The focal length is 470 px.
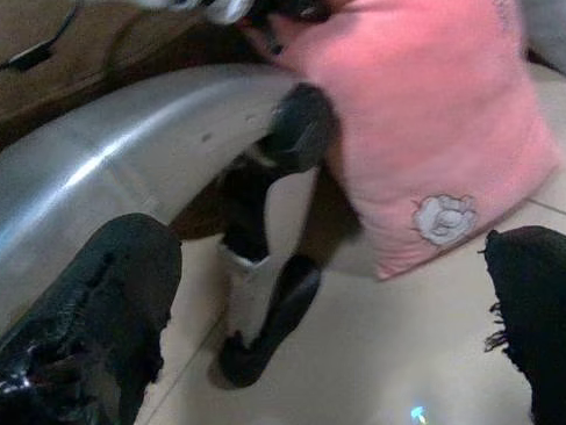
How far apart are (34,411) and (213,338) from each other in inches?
26.24

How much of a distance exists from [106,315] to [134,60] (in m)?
0.39

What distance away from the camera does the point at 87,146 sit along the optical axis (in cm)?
29.4

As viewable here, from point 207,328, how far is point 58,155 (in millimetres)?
473

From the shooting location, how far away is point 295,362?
635 millimetres

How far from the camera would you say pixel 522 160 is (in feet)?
1.85

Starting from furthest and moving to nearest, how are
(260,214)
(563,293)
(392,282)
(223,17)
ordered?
1. (392,282)
2. (260,214)
3. (223,17)
4. (563,293)

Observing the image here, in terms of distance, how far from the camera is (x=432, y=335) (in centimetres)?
57.9

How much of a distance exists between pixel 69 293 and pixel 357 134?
42.3 centimetres

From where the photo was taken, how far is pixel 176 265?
0.10 metres

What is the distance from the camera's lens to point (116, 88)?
43.4cm

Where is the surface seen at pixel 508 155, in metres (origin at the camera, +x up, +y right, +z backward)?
(0.067, 0.262, -0.543)

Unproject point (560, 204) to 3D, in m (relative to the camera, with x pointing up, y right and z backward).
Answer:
(0.009, 0.352, -0.591)

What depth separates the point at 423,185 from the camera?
52.2 cm

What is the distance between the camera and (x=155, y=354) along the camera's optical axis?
87 mm

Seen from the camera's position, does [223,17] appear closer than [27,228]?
No

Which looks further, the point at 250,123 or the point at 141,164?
the point at 250,123

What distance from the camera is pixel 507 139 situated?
531mm

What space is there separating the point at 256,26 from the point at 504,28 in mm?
263

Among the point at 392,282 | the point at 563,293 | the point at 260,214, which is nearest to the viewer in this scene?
the point at 563,293

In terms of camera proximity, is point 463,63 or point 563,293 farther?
point 463,63

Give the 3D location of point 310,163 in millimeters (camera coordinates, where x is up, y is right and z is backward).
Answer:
(49, 28, -472)

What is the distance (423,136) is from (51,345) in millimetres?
461
